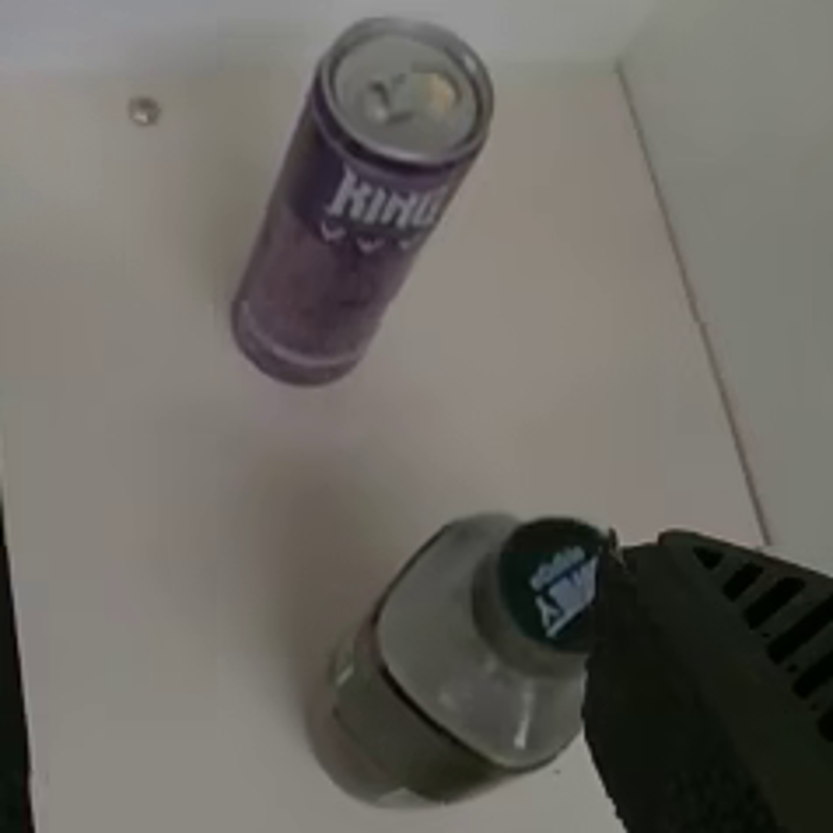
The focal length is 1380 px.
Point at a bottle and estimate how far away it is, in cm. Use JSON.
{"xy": [453, 691], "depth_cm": 37.3}
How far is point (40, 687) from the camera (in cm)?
48.3
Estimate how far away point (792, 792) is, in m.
0.081
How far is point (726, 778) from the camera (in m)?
0.086
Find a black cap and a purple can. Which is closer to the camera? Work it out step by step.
Black cap: pixel (547, 561), depth: about 35.0 cm
Purple can: pixel (393, 131), depth: about 41.3 cm
Compare the depths: 35.0 < 41.3
Answer: black cap
